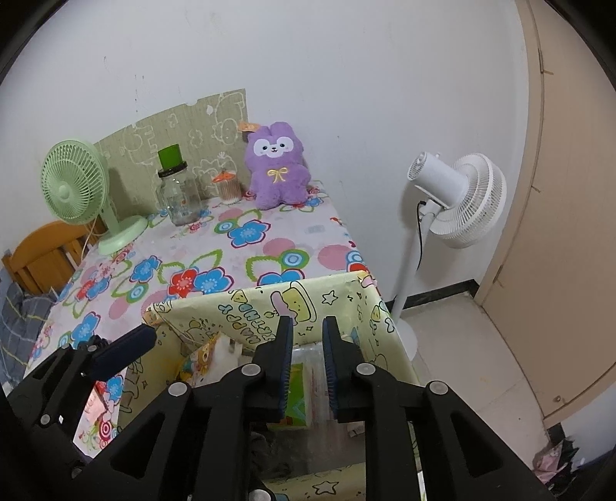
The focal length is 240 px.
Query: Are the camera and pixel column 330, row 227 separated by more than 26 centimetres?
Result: Yes.
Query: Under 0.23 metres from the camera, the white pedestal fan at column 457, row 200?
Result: No.
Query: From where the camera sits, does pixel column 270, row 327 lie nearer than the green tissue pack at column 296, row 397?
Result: No.
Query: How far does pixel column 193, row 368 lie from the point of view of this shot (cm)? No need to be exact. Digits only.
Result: 16
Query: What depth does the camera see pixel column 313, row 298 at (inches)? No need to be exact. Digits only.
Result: 8
